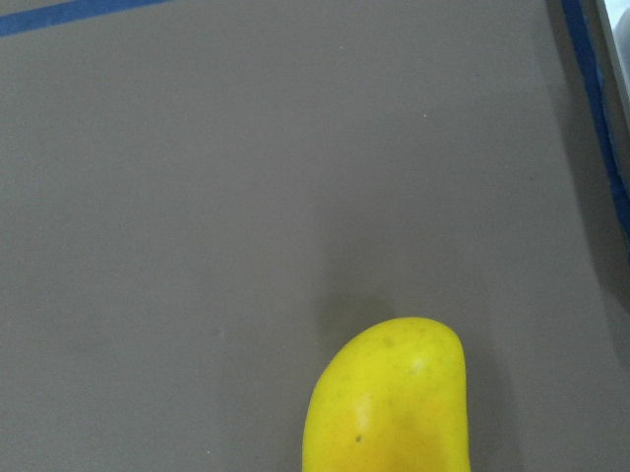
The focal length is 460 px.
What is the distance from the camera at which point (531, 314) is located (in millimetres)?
214

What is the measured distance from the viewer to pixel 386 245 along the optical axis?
0.214 metres

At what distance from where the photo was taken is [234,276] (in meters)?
0.212

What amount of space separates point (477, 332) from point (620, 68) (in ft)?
0.435

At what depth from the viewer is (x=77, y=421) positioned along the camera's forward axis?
0.207m

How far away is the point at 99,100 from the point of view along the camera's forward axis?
0.700 ft

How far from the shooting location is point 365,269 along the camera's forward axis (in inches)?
8.40

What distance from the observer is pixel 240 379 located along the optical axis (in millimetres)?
210

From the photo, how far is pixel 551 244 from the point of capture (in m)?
0.216

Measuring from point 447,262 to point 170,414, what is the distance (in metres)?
0.145

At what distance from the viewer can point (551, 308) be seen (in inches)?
8.44

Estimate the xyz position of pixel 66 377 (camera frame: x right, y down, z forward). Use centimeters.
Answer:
(-11.3, 6.3, 20.7)

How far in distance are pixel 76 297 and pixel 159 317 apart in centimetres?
3.9

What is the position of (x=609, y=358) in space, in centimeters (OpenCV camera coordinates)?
(13.9, 5.7, 21.4)

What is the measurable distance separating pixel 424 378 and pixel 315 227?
8.4 centimetres

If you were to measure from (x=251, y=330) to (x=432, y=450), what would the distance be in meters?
0.093

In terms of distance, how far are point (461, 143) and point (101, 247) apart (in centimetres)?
17.5

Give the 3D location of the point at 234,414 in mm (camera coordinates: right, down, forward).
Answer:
(-37, 81, 209)
